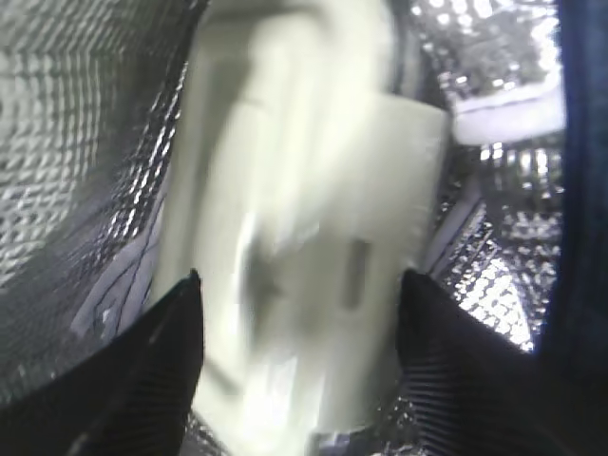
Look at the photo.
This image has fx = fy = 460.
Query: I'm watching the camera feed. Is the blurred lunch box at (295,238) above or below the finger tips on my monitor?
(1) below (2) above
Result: 2
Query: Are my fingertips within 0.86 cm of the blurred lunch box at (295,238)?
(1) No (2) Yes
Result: 1
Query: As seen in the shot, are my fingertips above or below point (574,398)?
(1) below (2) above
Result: 2
